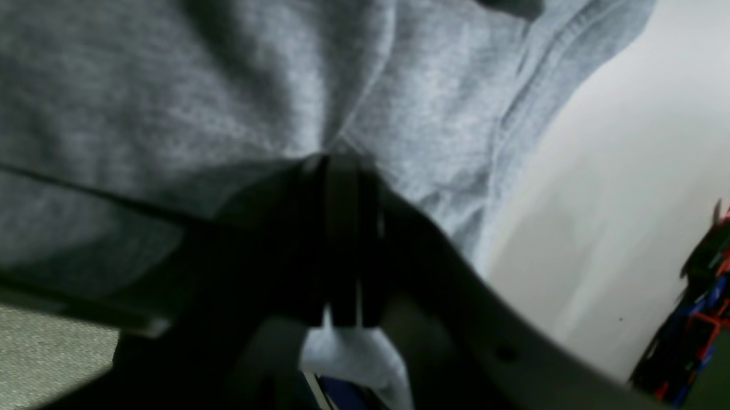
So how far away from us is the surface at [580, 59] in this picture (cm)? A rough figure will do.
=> Approximately 17 cm.
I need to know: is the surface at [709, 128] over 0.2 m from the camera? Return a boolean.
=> true
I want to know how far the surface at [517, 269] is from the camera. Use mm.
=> Somewhere near 213 mm.
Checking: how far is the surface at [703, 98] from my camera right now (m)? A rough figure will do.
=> I'd say 0.28 m.
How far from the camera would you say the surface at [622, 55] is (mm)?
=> That's 186 mm.
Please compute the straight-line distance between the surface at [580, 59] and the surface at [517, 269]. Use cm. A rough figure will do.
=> Approximately 10 cm.
